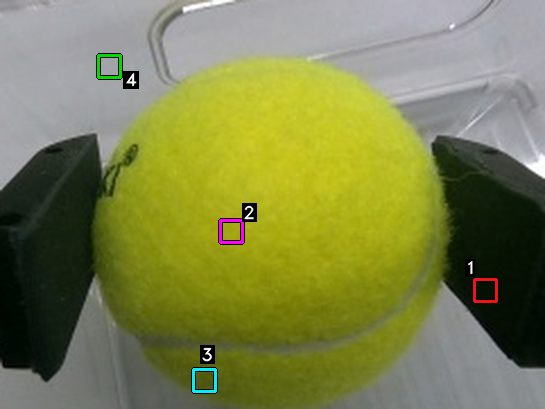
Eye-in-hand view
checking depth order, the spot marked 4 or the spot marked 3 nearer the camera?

spot marked 3

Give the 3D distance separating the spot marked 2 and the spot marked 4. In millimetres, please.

111

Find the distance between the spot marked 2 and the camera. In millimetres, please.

78

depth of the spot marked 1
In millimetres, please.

94

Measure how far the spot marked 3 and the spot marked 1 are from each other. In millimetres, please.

54

